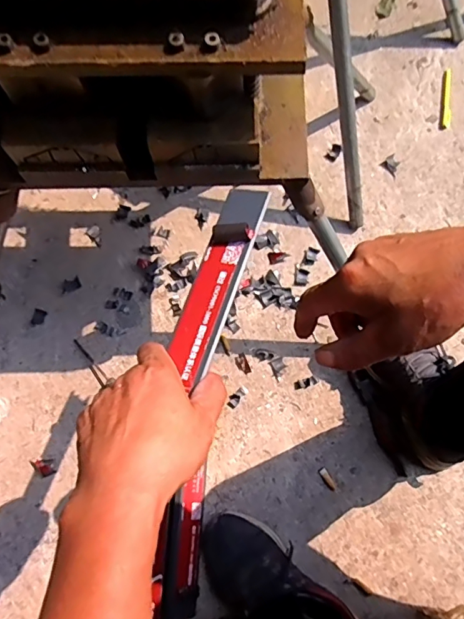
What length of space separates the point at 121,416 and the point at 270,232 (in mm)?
582

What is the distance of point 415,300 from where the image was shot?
0.941 ft

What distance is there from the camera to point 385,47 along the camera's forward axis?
3.152 ft

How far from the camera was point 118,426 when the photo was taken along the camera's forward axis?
32.2 centimetres

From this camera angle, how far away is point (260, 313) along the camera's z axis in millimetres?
818

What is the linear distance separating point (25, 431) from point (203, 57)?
0.625 metres

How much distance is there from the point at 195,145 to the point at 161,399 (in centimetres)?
26.8

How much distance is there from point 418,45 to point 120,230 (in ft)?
2.265

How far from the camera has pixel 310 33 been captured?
0.675 metres

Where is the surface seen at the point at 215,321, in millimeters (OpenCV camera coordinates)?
(-13, 12, 411)

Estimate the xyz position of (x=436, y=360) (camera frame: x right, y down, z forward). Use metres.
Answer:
(0.302, 0.076, 0.671)

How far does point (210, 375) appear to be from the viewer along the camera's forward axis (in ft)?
1.263

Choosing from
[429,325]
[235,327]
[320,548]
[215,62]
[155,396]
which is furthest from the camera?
[235,327]

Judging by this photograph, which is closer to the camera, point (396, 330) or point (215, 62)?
point (396, 330)

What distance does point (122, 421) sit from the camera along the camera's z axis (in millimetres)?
325

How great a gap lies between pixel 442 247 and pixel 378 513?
56.1 cm

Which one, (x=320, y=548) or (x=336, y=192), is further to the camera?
(x=336, y=192)

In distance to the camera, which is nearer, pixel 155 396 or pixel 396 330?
pixel 396 330

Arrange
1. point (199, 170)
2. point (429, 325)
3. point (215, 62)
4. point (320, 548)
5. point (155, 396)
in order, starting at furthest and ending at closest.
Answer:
point (320, 548), point (199, 170), point (215, 62), point (155, 396), point (429, 325)

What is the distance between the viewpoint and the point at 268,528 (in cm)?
70.3

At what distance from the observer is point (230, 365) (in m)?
0.791

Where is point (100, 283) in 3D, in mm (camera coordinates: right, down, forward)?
(-225, -41, 843)

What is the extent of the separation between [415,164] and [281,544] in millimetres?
709
